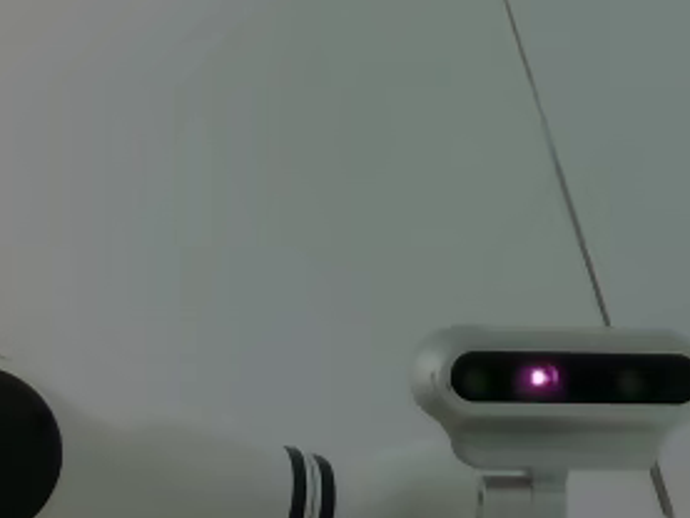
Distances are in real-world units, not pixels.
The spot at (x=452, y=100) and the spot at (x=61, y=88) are 23 cm apart.
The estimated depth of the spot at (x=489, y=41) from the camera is 87 cm.
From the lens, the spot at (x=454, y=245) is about 88 cm away.
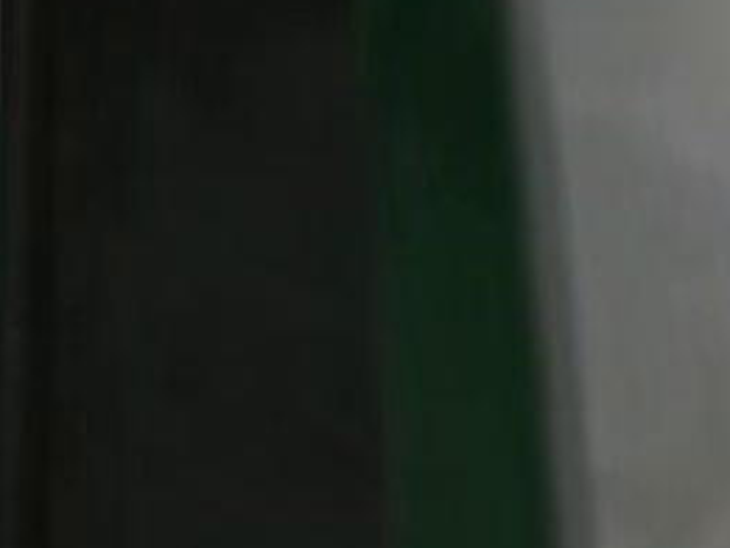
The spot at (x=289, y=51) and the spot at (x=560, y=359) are 7 cm apart.
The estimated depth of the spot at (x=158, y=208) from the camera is 28 cm.
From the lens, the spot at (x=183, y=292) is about 27 cm away.
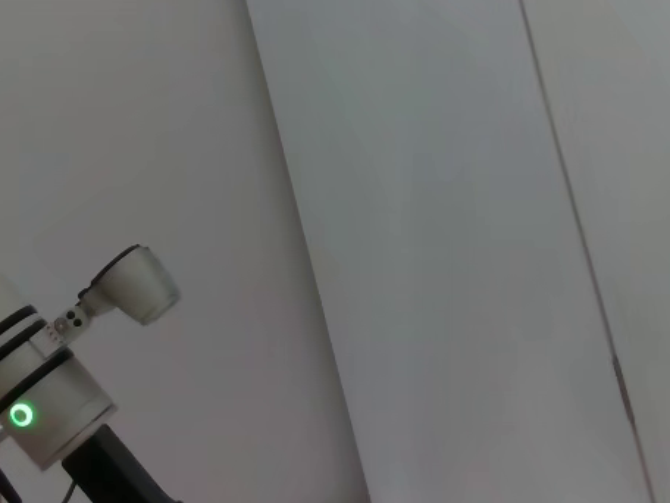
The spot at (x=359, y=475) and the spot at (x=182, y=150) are 42 cm apart.
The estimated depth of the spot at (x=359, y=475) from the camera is 102 cm.
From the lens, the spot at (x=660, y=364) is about 61 cm away.
